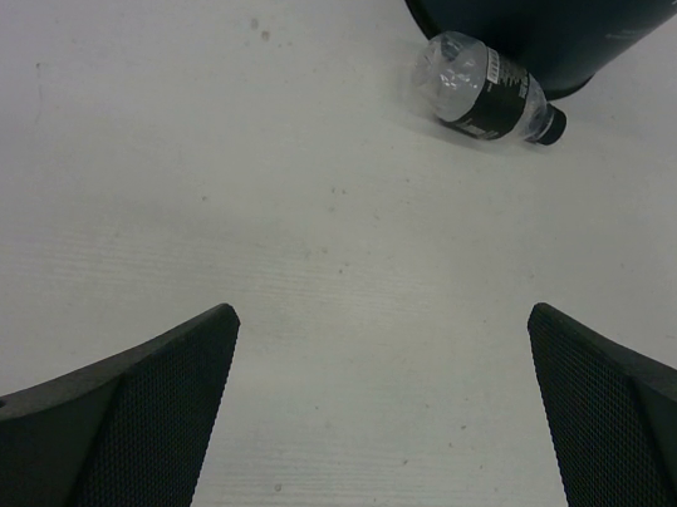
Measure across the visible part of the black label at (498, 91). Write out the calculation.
Physical size ≈ 6.1 cm
Edge pixels: (472, 136), (515, 64)
Size in the image = √((515 - 472)² + (136 - 64)²) = 84 px
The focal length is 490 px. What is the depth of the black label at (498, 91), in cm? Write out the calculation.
Distance from the camera = focal length × physical size / size in the image = 490 × 6.1 / 84 = 35.6 cm
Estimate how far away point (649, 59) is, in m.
0.51
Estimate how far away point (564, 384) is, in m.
0.12
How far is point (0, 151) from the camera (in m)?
0.28
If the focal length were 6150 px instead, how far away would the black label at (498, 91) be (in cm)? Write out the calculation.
Distance from the camera = focal length × physical size / size in the image = 6150 × 6.1 / 84 = 446.6 cm
